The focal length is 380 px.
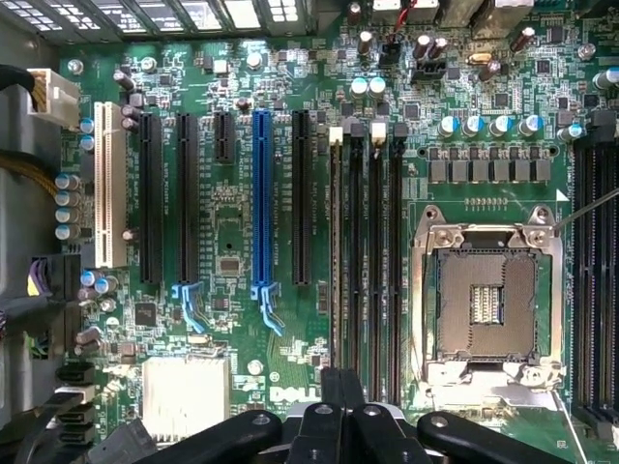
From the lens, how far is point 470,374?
196 millimetres

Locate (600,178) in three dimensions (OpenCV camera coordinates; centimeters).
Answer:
(14.7, -2.9, 19.0)

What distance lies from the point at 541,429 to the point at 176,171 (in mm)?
238

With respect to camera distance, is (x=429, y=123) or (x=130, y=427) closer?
(x=130, y=427)

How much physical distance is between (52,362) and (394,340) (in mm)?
187

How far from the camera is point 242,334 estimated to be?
0.681ft

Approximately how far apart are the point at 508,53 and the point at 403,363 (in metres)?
0.171

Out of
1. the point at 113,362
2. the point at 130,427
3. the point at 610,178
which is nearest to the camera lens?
the point at 130,427

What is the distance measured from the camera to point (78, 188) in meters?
0.210

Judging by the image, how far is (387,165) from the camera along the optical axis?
200 mm

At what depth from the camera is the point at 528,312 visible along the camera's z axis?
196 millimetres

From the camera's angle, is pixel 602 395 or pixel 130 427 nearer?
pixel 130 427

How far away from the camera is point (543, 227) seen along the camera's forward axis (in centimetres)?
19.2

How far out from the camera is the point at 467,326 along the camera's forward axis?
0.649 ft

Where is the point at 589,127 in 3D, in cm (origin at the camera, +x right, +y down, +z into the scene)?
(14.3, -5.6, 19.2)

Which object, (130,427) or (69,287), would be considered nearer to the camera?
(130,427)

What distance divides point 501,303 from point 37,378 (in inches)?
9.88

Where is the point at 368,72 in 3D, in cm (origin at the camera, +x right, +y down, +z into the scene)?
(3.1, -8.7, 20.1)

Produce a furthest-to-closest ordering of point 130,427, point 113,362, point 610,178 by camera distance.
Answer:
point 113,362 > point 610,178 > point 130,427

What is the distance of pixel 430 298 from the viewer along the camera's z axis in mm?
199

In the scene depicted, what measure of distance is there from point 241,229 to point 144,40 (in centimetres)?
11.8

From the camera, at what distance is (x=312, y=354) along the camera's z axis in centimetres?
20.5

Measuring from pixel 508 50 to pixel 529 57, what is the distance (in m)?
0.011
